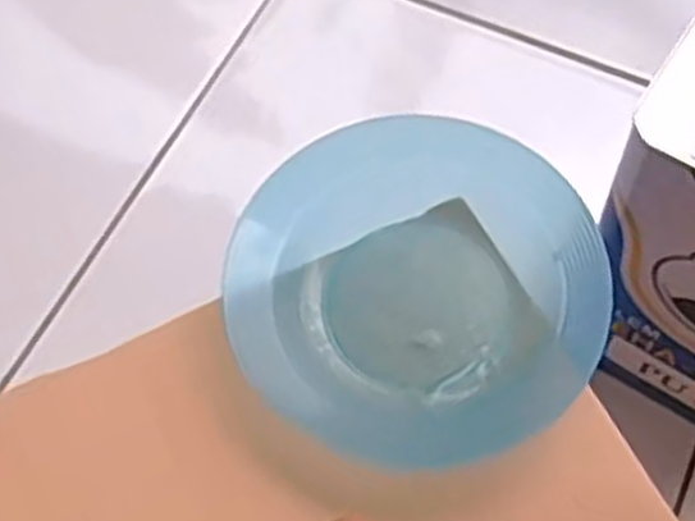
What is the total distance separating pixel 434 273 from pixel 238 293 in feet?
0.231

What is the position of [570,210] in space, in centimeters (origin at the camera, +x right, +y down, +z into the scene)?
(8.0, -1.8, 34.5)

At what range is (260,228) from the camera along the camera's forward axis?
34.6 cm

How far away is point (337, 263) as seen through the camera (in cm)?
35.6

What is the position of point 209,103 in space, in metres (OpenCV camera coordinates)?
(-0.096, -0.111, 0.694)

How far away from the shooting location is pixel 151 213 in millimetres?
665

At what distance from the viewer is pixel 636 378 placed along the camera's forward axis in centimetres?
56.1

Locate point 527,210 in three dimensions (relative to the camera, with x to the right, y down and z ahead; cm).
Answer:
(6.6, -1.8, 35.1)

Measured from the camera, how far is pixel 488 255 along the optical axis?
35.4 centimetres

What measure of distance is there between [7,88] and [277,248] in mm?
437

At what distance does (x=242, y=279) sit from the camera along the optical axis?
0.340 m

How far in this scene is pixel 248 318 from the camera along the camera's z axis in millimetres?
337

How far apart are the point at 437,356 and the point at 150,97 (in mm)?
438

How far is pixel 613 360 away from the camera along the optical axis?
0.561 metres

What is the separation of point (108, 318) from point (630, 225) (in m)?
0.352

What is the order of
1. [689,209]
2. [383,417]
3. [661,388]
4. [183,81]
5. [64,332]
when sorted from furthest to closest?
1. [183,81]
2. [64,332]
3. [661,388]
4. [689,209]
5. [383,417]

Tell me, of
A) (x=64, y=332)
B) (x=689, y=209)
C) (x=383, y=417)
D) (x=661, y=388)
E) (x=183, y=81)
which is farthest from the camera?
(x=183, y=81)

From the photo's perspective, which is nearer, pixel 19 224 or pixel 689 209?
pixel 689 209

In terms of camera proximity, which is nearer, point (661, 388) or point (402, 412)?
point (402, 412)

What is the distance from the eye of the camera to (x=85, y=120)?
2.332ft

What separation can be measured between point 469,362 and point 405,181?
2.80 inches

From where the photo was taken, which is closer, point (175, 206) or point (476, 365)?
point (476, 365)

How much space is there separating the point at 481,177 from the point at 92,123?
42.8 centimetres
